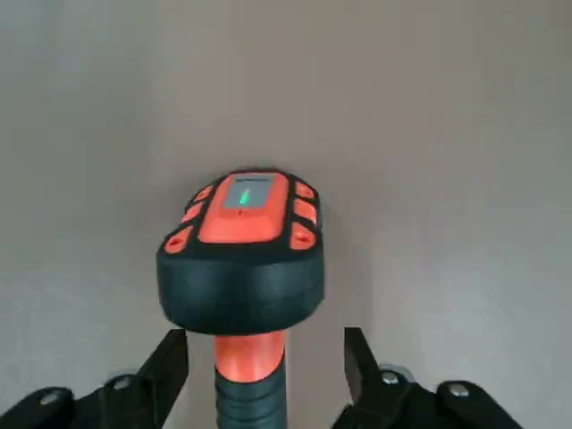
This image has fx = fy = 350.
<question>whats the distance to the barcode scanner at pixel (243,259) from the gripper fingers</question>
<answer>That's about 0.051 m.</answer>
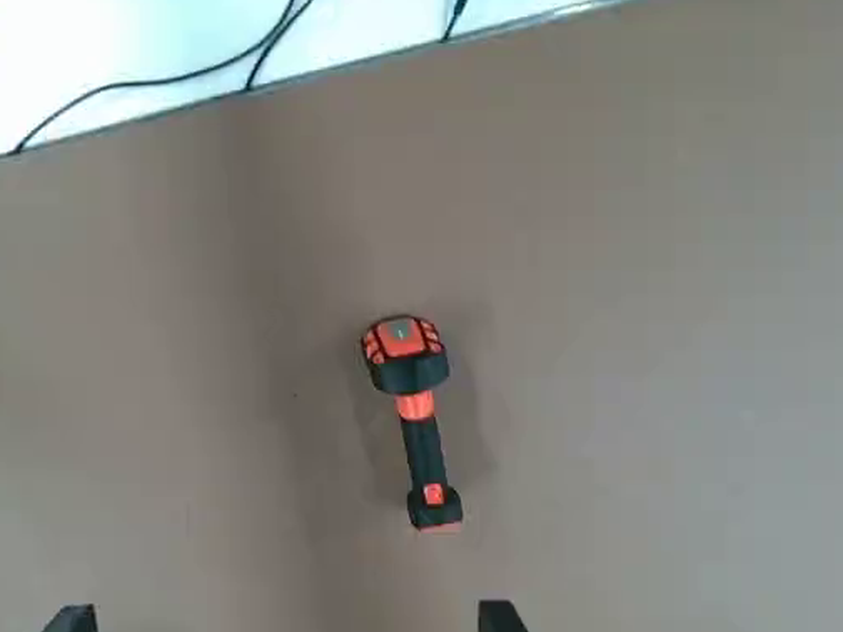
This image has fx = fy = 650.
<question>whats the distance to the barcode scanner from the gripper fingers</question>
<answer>That's about 0.423 m.</answer>
